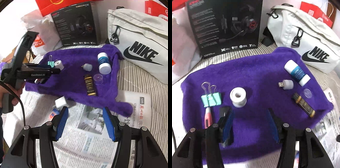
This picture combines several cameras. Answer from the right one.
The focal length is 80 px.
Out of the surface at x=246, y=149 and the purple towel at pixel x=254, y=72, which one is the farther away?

The purple towel at pixel x=254, y=72

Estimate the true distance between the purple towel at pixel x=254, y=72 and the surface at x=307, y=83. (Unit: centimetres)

About 15.9 cm

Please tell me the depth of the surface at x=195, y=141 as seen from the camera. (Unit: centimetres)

About 4.1 cm

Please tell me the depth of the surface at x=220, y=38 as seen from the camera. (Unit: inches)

About 7.9 in

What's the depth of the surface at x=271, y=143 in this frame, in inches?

About 4.7 in

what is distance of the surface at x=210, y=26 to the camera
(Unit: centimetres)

About 15.5 cm

